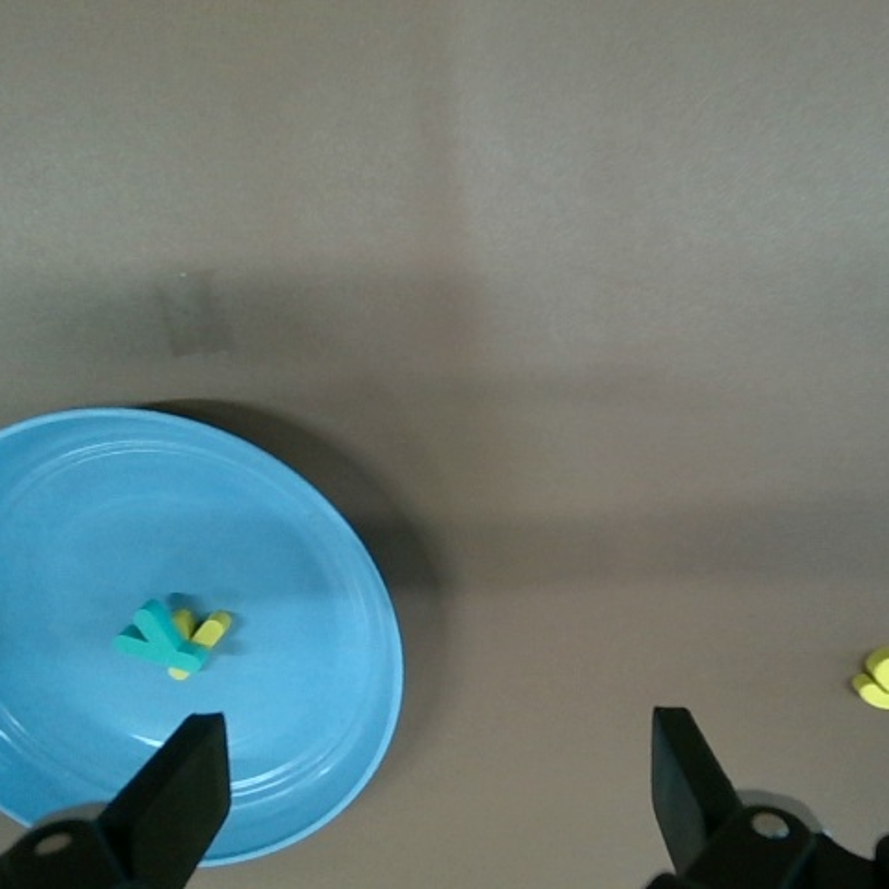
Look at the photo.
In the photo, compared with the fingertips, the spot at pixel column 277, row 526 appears higher.
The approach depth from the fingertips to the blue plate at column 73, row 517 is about 4.6 inches.
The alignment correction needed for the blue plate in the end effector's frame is 6.0 inches left and 1.1 inches up.
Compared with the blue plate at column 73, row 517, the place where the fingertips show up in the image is lower.
